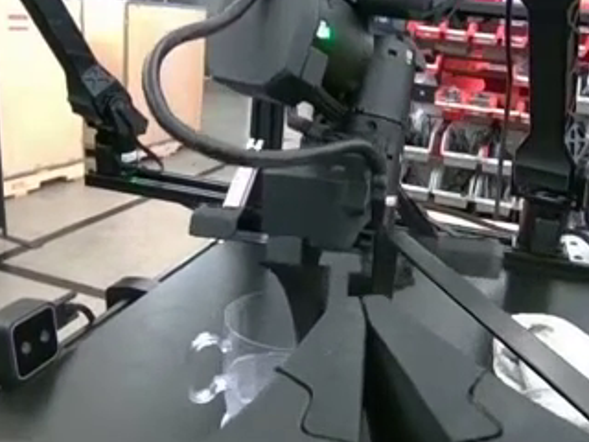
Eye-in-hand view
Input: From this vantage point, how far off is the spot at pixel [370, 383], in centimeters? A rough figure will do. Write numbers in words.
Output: Nine centimetres
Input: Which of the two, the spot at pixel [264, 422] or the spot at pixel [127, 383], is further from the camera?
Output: The spot at pixel [127, 383]
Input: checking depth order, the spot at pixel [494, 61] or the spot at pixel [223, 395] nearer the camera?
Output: The spot at pixel [223, 395]
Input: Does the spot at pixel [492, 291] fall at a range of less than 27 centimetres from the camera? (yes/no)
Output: No
